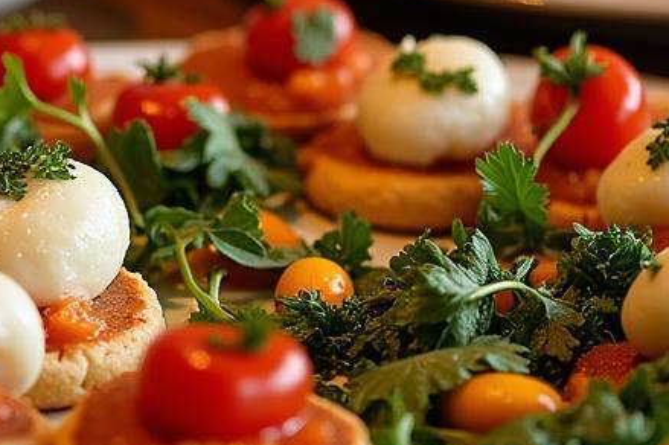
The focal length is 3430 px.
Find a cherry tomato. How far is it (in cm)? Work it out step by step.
Pixel: (221, 383)
Edge pixels: (139, 387), (313, 377)
Apparent span = sqrt((313 - 139)**2 + (387 - 377)**2) = 174 px
Real span ~ 3.1 cm
Depth = focal length * real span / apparent span = 3430 * 3.1 / 174 = 61.1 cm
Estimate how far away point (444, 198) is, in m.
0.760
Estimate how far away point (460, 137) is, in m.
0.766
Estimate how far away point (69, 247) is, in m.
0.682
